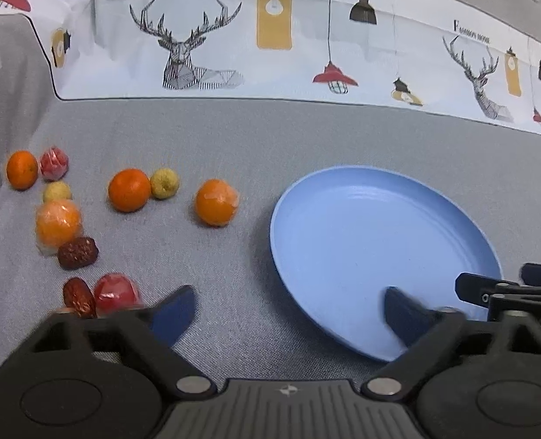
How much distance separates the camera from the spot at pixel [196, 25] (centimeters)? 46.2 centimeters
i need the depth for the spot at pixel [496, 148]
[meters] 0.454 meters
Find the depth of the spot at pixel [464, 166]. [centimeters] 38.8 centimeters
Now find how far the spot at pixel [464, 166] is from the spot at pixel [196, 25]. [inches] 18.6 inches
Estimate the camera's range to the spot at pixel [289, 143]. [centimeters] 36.5 centimeters
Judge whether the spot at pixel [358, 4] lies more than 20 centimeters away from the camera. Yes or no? yes
